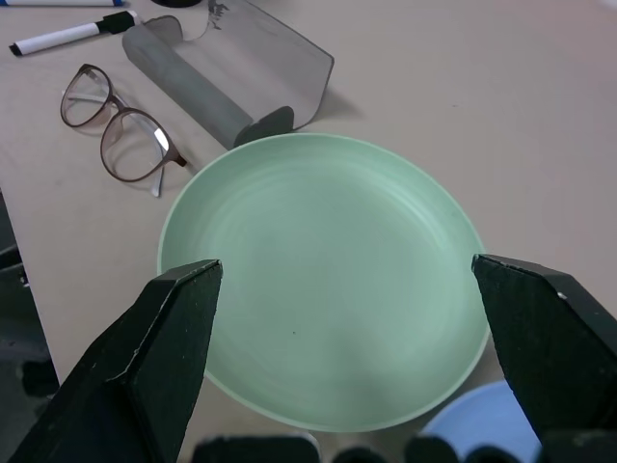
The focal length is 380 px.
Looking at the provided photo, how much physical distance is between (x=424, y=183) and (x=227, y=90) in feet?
0.562

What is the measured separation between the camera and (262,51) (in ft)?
1.058

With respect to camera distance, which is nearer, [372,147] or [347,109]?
[372,147]

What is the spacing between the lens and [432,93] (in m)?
0.345

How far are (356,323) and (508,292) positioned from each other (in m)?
0.131

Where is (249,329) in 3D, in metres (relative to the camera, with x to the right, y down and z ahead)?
(-0.030, 0.052, 0.195)

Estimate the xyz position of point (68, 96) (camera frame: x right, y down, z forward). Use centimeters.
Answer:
(-17.9, -9.9, 28.2)

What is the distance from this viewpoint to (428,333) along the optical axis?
210 mm

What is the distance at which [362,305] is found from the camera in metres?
0.216

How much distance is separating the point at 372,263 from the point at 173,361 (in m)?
0.175

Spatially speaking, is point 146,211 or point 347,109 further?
point 347,109

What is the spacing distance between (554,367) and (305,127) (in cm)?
25.4

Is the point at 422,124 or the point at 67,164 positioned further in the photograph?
the point at 422,124

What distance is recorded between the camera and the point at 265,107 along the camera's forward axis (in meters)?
0.298

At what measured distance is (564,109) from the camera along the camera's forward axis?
361 millimetres

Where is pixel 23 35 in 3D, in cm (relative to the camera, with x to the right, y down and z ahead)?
(-24.1, -16.4, 31.7)

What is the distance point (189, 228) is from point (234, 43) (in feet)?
0.681

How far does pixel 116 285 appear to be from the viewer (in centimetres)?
20.5

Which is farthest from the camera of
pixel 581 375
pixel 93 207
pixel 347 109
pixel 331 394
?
pixel 347 109

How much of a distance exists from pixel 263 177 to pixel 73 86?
175 mm

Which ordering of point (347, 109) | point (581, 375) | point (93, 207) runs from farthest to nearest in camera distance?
point (347, 109)
point (93, 207)
point (581, 375)

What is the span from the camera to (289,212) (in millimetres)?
241

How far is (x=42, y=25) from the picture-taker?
32.8 centimetres
